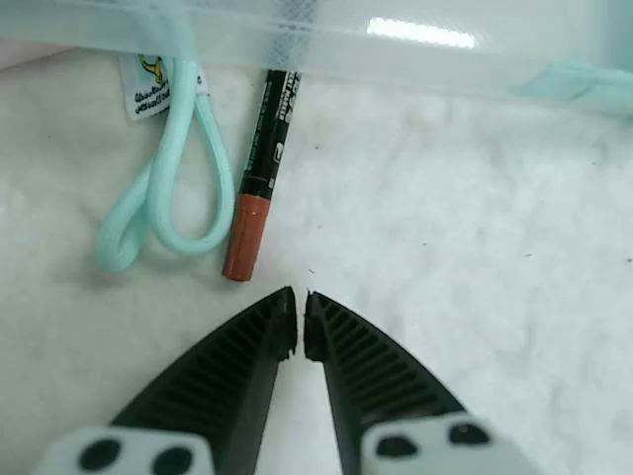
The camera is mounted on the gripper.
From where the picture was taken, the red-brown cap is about 15.0 cm away.
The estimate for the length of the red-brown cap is 2.9 cm.
